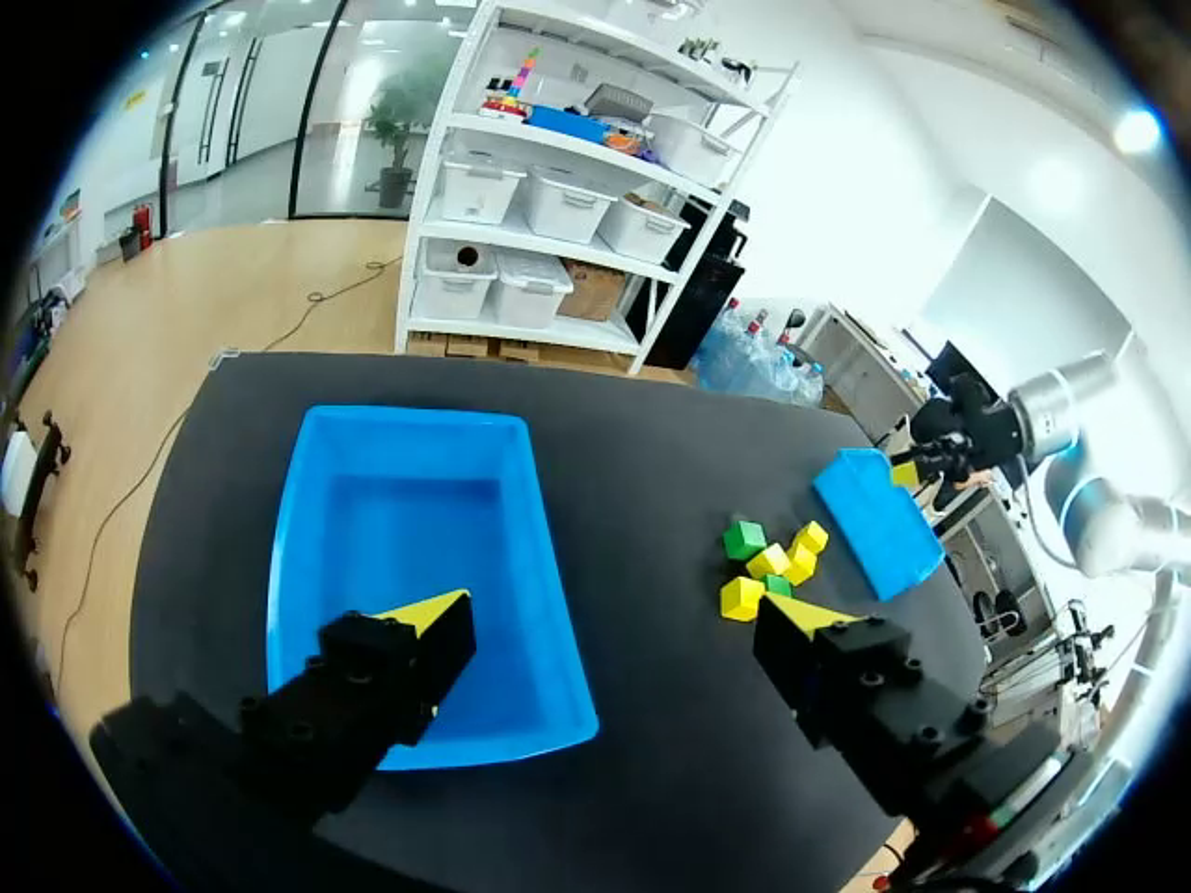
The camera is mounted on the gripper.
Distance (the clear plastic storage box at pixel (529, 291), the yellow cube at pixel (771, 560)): 136.2 cm
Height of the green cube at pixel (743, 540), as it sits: 2.8 cm
